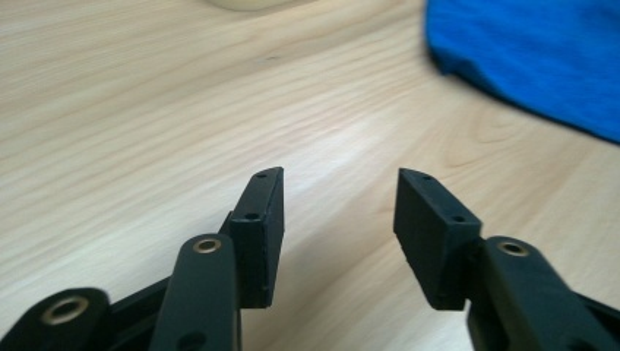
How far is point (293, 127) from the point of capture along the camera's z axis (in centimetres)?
16.0

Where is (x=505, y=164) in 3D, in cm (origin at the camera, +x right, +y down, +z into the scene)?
(10.5, -0.6, 17.0)

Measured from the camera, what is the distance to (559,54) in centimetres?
22.7

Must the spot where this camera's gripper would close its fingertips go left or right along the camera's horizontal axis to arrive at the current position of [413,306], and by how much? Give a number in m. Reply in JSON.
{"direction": "right", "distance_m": 0.031}

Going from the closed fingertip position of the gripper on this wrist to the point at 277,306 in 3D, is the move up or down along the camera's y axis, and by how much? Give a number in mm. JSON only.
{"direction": "down", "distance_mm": 41}

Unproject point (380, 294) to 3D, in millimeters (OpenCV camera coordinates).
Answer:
(28, 47, 126)

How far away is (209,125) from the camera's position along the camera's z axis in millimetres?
154

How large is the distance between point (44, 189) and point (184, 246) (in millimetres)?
100

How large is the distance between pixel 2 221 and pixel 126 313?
0.101 meters

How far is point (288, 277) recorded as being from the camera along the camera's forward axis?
12.4cm

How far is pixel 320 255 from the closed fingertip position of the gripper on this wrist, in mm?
31

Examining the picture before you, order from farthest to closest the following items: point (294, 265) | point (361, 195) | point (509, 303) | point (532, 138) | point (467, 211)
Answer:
point (532, 138) > point (361, 195) > point (294, 265) > point (467, 211) > point (509, 303)

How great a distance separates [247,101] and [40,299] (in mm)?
115

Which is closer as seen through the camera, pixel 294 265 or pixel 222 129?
pixel 294 265

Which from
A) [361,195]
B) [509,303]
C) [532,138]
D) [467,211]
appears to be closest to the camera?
[509,303]

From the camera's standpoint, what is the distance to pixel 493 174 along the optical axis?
16.5 cm

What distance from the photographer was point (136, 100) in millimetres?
155

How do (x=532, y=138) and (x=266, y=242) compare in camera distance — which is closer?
(x=266, y=242)

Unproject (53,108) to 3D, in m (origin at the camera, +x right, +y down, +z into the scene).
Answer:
(-0.119, -0.031, 0.146)

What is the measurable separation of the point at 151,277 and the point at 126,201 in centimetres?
3.4

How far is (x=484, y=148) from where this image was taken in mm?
173

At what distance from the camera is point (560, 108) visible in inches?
7.72

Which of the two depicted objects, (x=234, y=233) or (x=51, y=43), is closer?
(x=234, y=233)

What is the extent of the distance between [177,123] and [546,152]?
20.0 centimetres

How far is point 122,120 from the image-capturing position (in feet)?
0.484

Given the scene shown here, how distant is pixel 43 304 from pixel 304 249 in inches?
3.53

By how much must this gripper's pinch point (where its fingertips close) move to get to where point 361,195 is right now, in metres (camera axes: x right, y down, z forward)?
(0.014, 0.002, 0.033)
